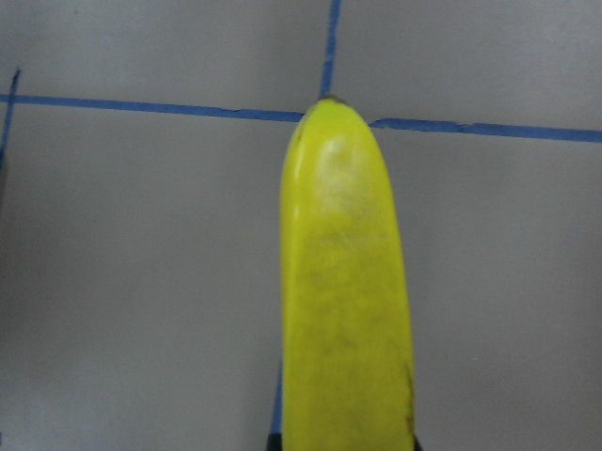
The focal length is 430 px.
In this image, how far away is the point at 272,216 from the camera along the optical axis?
16.92 inches

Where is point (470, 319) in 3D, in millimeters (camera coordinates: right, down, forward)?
(144, 82, 371)

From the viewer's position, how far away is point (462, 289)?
0.38 m

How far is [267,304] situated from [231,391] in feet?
0.30

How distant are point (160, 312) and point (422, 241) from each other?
0.28m

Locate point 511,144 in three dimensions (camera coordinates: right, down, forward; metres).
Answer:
(0.180, -0.069, 0.374)

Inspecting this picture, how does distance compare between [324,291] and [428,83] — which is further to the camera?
[428,83]

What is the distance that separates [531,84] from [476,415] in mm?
286

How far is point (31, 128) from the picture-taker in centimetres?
53.0

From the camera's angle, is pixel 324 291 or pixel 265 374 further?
pixel 265 374

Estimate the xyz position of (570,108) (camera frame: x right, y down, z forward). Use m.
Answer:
(0.225, -0.097, 0.364)

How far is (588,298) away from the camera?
348mm

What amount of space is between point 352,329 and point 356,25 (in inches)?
14.72

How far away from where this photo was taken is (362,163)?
139mm

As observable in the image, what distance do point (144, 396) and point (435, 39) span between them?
0.46 meters

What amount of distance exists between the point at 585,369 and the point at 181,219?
0.39 m

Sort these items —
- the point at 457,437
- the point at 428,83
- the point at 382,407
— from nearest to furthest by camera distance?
the point at 382,407 → the point at 457,437 → the point at 428,83

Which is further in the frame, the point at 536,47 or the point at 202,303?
the point at 202,303

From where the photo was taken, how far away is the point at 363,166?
139 millimetres

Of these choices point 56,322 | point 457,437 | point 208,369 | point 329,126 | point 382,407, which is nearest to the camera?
point 382,407

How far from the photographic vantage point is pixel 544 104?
369 millimetres

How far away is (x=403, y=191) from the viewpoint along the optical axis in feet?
1.30

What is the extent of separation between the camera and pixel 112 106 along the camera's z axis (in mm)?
497
